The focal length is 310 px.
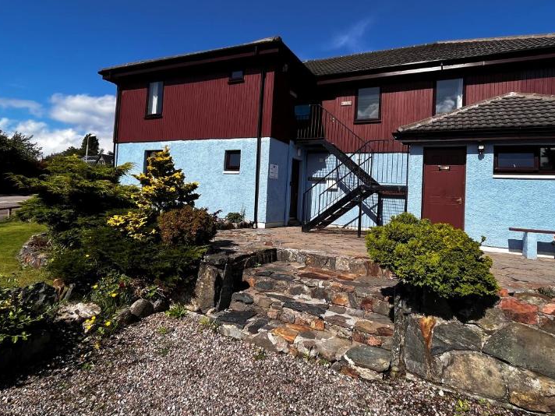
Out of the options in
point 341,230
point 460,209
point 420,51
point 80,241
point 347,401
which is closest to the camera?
point 347,401

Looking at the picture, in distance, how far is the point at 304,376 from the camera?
3650 millimetres

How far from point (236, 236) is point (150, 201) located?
2.63m

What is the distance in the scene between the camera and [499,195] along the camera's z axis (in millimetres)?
7217

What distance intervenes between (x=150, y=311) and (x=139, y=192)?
2864 mm

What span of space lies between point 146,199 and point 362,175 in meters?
6.85

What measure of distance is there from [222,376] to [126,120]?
12.7 m

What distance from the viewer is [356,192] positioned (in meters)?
9.83

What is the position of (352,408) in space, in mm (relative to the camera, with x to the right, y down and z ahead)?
(739, 1929, 3141)

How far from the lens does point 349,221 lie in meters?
11.0

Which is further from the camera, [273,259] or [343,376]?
[273,259]

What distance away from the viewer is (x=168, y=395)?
3386 mm

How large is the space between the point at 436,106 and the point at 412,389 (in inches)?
387

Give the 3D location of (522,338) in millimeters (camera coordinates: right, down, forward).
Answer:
(2557, 1344, 3242)

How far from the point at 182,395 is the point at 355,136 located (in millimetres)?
10138

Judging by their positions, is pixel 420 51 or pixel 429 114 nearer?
pixel 429 114

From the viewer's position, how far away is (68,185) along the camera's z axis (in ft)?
22.4

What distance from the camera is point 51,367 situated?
149 inches

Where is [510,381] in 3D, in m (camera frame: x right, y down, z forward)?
(2.39, 1.76, 3.22)

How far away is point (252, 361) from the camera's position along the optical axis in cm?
396

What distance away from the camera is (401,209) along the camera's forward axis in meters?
10.5

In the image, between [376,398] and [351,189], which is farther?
[351,189]

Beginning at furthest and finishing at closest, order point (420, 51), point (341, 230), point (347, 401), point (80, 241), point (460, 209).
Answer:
1. point (420, 51)
2. point (341, 230)
3. point (460, 209)
4. point (80, 241)
5. point (347, 401)
